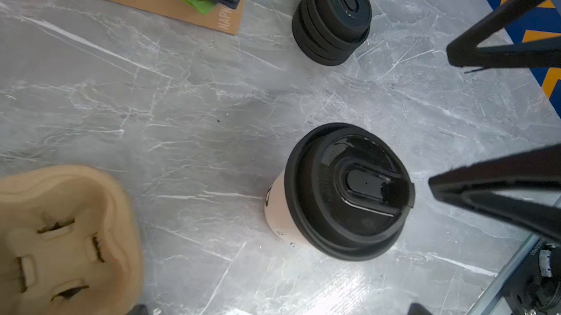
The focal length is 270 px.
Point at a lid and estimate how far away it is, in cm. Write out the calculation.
Location: (350, 194)
Edge pixels: (288, 162), (404, 220)
Span in the image = sqrt((404 - 288)**2 + (220 - 162)**2) = 130 px
Physical span ~ 8.0 cm
Depth = focal length * physical span / span in the image = 270 * 8.0 / 130 = 16.6 cm
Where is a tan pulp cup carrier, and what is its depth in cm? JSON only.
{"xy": [24, 252], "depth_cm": 18.7}
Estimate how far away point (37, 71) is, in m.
0.238
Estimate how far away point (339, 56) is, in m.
0.331
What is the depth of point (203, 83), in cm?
28.6
